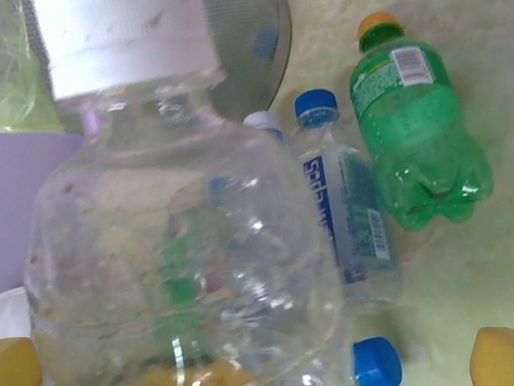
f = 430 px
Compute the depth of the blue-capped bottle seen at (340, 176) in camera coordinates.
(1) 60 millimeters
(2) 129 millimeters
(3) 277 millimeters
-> (3)
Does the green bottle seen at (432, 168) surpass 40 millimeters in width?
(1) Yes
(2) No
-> (1)
